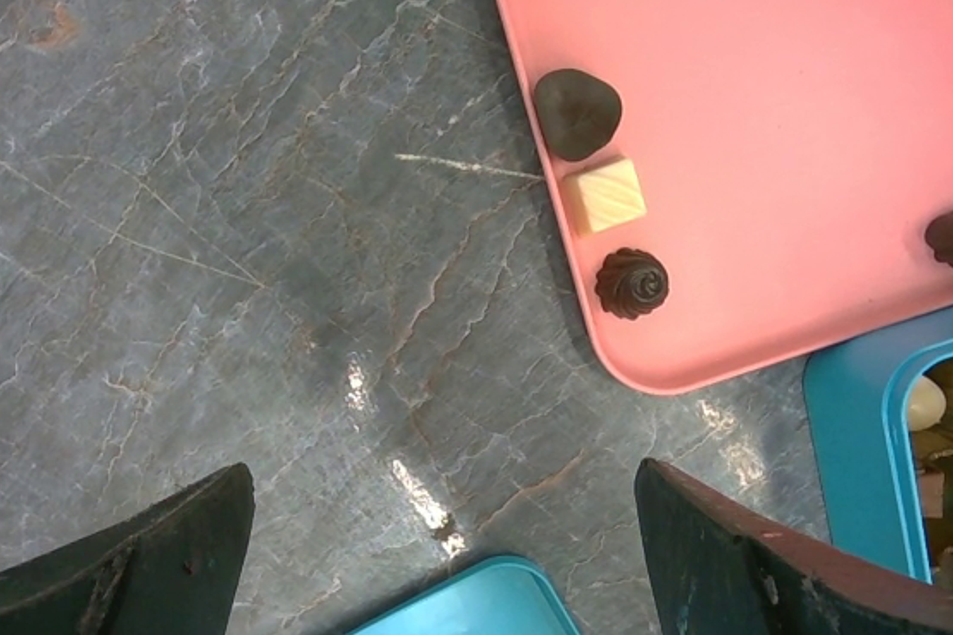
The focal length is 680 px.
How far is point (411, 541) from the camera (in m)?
0.30
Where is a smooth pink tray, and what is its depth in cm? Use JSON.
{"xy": [785, 151], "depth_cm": 27.7}
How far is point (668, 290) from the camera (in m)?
0.27
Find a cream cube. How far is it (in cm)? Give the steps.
Location: (605, 196)
Edges: (569, 208), (639, 186)
Apparent span = √((639 − 569)² + (208 − 186)²) = 73 px
Real span ≈ 2.8 cm
Distance = focal length × real span ÷ apparent span = 680 × 2.8 ÷ 73 = 26.1 cm
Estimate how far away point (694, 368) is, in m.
0.29
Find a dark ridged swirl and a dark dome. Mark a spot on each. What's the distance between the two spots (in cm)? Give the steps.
Dark ridged swirl: pixel (632, 282), depth ≈ 26.7 cm
Dark dome: pixel (577, 112), depth ≈ 25.0 cm
Gap in the image plane ≈ 6.6 cm
Depth gap = 26.7 − 25.0 = 1.7 cm
Straight-line distance = √(gap in the image plane² + depth gap²) = √(6.6² + 1.7²) = 6.8 cm
